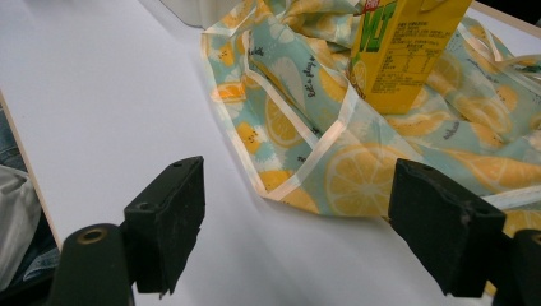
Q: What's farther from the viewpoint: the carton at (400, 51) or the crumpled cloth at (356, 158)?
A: carton
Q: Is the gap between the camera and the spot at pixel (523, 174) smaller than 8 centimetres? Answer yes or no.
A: no
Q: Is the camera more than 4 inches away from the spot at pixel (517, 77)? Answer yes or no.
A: yes
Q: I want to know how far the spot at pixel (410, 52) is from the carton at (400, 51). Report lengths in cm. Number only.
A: 0.8
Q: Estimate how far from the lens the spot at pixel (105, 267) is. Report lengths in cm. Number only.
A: 5.4
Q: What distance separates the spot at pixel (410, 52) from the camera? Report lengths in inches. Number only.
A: 7.3
